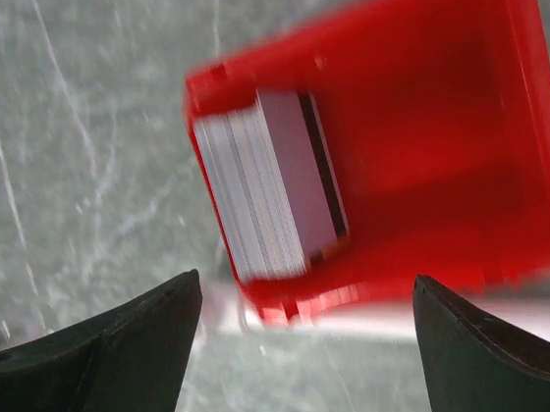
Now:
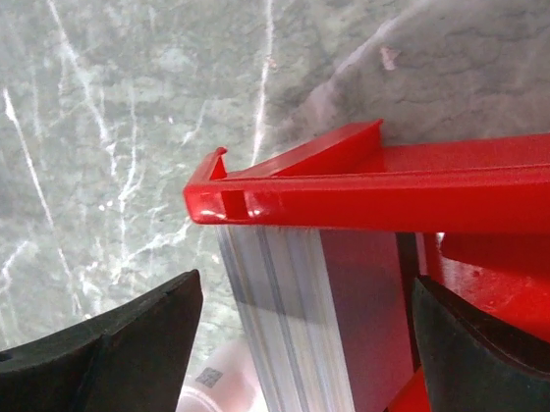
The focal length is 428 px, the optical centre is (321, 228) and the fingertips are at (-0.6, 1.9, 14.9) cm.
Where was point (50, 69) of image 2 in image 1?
[43, 100]
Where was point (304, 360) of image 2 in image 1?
[260, 206]
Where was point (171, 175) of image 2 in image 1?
[144, 159]
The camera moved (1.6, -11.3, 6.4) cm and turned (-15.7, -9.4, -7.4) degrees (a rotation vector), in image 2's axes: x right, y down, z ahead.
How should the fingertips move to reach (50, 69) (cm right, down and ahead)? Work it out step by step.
Match in image 1: (43, 100)
Lens distortion: small
Without the rotation = (43, 100) rotated by (15.7, 9.4, 7.4) degrees = (131, -58)
Parallax in y = -58 - 69 = -127 px
Pixels from centre = -58 - 228 = -286 px
Depth = (focal length × move down - pixels from centre × move ahead) / parallax = (428 × (-11.3) - (-286) × 6.4) / (-127) = (-4836.4 - (-1830.4)) / (-127) = -3006 / (-127) = 23.7 cm
Right of the camera ≈ -15.2 cm
Down from the camera ≈ -9.0 cm
Offset = (right, down, depth) - fingertips = (-15.2, -9.0, 23.7) - (-0.6, 1.9, 14.9) = (-14.6, -10.9, 8.8) cm
If I closed now, would that point be between the fingertips? no
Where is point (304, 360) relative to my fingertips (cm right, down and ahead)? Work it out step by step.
Match in image 1: (260, 206)
Lens distortion: small
Without the rotation = (260, 206) rotated by (15.7, 9.4, 7.4) degrees = (341, 81)
Parallax in y = 81 - 360 = -279 px
Pixels from centre = 81 - 228 = -147 px
Depth = (focal length × move down - pixels from centre × move ahead) / parallax = (428 × (-11.3) - (-147) × 6.4) / (-279) = (-4836.4 - (-940.8)) / (-279) = -3895.6 / (-279) = 14.0 cm
Right of the camera = (x - centre x) × depth / focal length = (304 - 321) × 14.0 / 428 = -0.6 cm
Down from the camera = (y - centre y) × depth / focal length = (360 - 228) × 14.0 / 428 = 4.3 cm
Offset = (right, down, depth) - fingertips = (-0.6, 4.3, 14.0) - (-0.6, 1.9, 14.9) = (0.0, 2.4, -0.9) cm
If I closed now, would that point be between the fingertips? yes
